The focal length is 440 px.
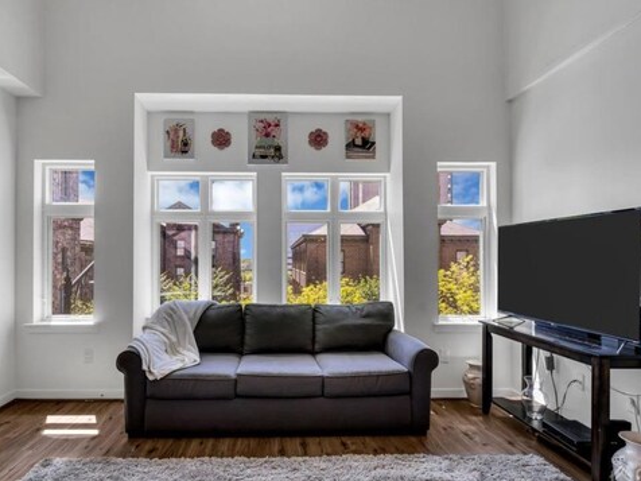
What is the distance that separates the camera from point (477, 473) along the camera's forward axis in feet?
8.96

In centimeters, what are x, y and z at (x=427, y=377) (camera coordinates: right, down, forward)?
(77, 101, 333)

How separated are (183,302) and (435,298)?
7.70 ft

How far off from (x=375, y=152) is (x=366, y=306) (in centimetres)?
157

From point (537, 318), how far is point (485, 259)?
1.25 meters

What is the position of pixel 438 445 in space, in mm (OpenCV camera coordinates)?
(807, 1425, 3167)

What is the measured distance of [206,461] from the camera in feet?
8.93

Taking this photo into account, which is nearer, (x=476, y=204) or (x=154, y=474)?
(x=154, y=474)

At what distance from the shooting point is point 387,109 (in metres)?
4.47

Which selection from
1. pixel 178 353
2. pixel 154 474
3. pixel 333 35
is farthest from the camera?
pixel 333 35

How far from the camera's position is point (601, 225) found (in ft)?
9.12

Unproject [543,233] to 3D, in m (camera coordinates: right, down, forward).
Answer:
(1.57, -0.05, 3.30)

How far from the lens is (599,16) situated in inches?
124

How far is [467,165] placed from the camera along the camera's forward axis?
4.40 metres

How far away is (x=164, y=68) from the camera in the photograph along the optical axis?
391cm

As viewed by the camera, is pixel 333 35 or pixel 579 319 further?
pixel 333 35

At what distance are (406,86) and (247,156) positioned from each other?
166 cm

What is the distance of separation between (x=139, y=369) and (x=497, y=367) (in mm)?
3227

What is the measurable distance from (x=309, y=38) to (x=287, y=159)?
1.14 metres

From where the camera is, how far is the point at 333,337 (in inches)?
152

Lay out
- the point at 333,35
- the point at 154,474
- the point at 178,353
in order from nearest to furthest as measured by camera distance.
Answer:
the point at 154,474
the point at 178,353
the point at 333,35

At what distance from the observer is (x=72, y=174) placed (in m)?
4.05

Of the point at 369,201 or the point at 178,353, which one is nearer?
the point at 178,353
